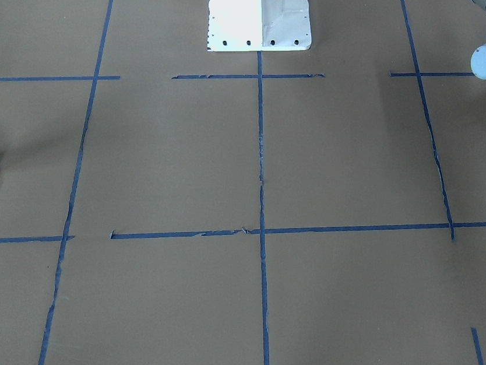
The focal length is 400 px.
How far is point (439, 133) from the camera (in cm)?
95.7
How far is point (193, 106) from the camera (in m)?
0.96
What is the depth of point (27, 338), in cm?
73.1
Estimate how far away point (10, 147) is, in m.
0.89
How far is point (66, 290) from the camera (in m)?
0.78
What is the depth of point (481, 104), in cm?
99.4
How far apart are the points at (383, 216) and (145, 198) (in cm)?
50.5
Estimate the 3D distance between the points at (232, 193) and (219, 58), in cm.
37.2
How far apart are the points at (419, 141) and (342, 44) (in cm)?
33.5
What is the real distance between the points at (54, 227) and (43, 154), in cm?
18.1
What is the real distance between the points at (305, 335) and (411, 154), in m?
0.46
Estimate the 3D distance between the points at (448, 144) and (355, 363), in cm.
52.7
